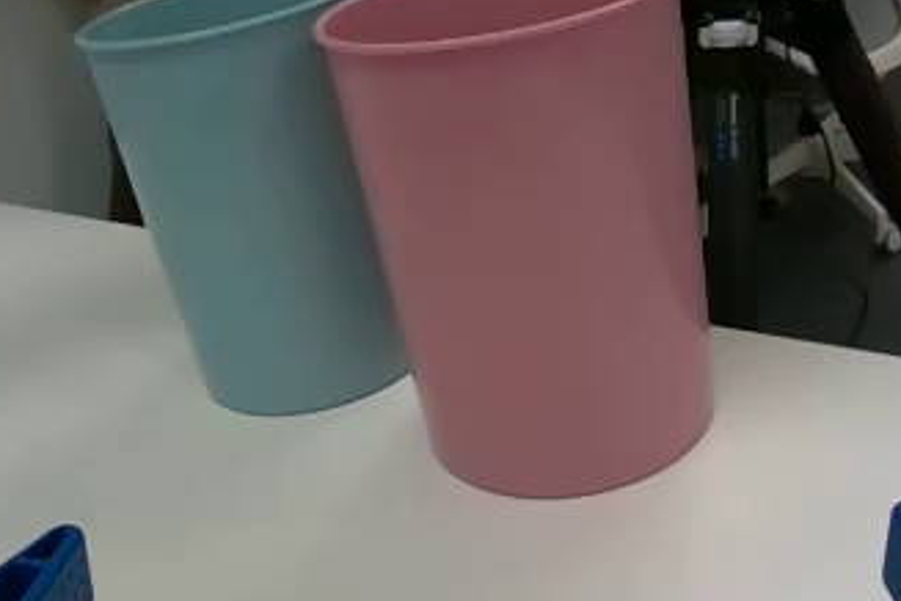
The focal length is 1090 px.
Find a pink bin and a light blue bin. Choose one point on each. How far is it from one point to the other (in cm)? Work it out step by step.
Pink bin: at (527, 180), depth: about 42.8 cm
Light blue bin: at (230, 125), depth: about 52.8 cm
Offset across the image: about 14.4 cm
Depth offset = 52.8 - 42.8 = 10.0 cm
Straight-line distance = sqrt(offset across the image^2 + depth offset^2) = sqrt(14.4^2 + 10.0^2) = 17.5 cm
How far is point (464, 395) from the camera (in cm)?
48.9
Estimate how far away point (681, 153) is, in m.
0.464
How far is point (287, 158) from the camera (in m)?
0.541
